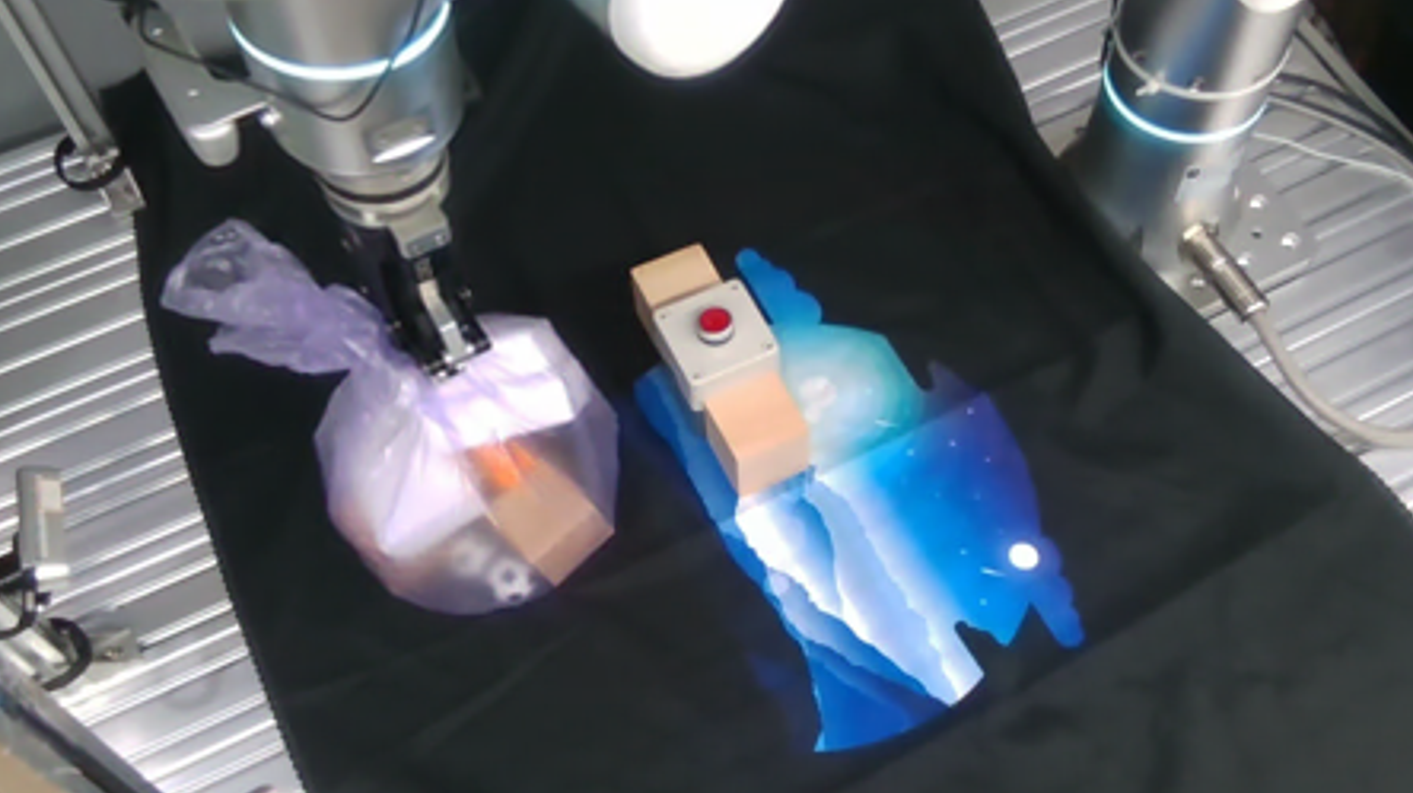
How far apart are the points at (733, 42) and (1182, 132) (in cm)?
52.6
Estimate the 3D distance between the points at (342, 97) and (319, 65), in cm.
2.2
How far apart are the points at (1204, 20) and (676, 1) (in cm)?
50.6
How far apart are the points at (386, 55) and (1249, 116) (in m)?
0.665
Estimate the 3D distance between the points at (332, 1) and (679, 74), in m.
0.150
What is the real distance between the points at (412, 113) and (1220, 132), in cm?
62.3
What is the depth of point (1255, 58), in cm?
101.6
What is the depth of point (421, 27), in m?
0.671
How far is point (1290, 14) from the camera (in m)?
0.994
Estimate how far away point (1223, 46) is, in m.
1.000
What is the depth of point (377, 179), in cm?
72.9
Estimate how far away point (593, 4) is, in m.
0.630
